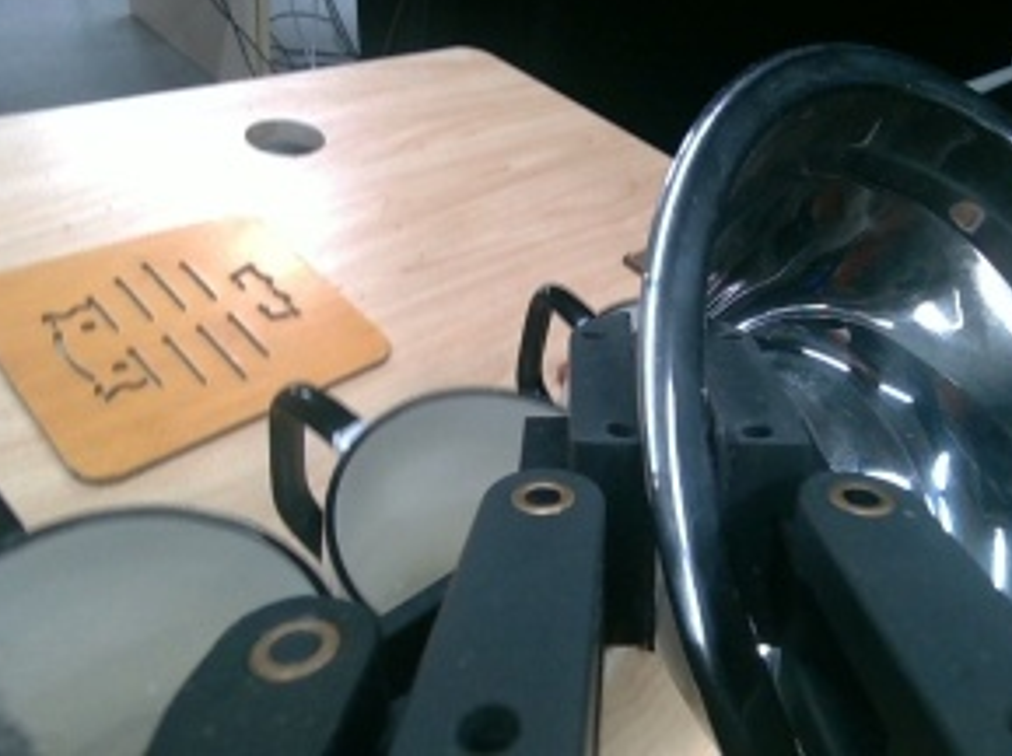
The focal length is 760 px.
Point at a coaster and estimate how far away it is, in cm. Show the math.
Position in the image: (148, 334)
Endpoints: (18, 392), (306, 264)
Span in the image = sqrt((306 - 18)^2 + (392 - 264)^2) = 315 px
Real span ≈ 14.0 cm
Depth = focal length * real span / span in the image = 760 * 14.0 / 315 = 33.8 cm
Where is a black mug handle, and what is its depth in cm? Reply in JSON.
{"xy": [302, 407], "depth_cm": 22.2}
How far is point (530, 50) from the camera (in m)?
1.685
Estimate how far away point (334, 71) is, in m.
0.591
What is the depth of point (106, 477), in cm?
28.0
